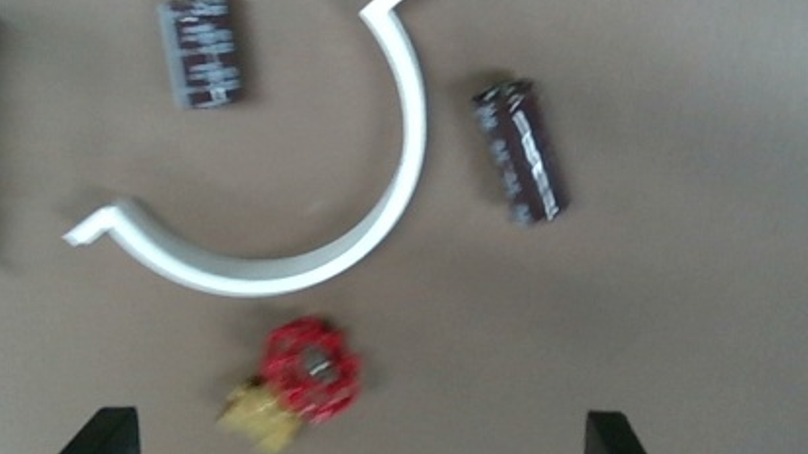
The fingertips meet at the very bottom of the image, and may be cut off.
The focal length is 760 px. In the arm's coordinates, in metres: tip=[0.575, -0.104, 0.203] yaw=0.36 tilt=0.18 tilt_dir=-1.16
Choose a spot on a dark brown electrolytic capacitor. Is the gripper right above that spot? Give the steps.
Dark brown electrolytic capacitor: pixel (509, 110)
Where the gripper would land: (383, 180)
Offset right in the image: about 0.056 m
Offset up in the image: about 0.039 m
Image right, in the arm's axes = (cos(yaw), sin(yaw)) = (cos(0.36), sin(0.36)) = (0.936, 0.352)
Image up, in the arm's axes = (-sin(yaw), cos(yaw)) = (-0.352, 0.936)
Move = offset right * image right + offset up * image up = 0.056 * (0.936, 0.352) + 0.039 * (-0.352, 0.936) = (0.039, 0.056) m
Target = tip + move = (0.575, -0.104) + (0.039, 0.056) = (0.614, -0.048) m
Length of the move = sqrt(0.039^2 + 0.056^2) = 0.068 m
Lined up (within 0.02 m)? 0.068 >= 0.02, so no
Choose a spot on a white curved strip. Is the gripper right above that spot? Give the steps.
White curved strip: pixel (172, 256)
Where the gripper would land: (383, 180)
Offset right in the image: about -0.101 m
Offset up in the image: about -0.030 m
Image right, in the arm's axes = (cos(yaw), sin(yaw)) = (cos(0.36), sin(0.36)) = (0.936, 0.352)
Image up, in the arm's axes = (-sin(yaw), cos(yaw)) = (-0.352, 0.936)
Move = offset right * image right + offset up * image up = -0.101 * (0.936, 0.352) + (-0.030) * (-0.352, 0.936) = (-0.084, -0.064) m
Target = tip + move = (0.575, -0.104) + (-0.084, -0.064) = (0.491, -0.168) m
Length of the move = sqrt((-0.084)^2 + (-0.064)^2) = 0.106 m
Lined up (within 0.02 m)? 0.106 >= 0.02, so no
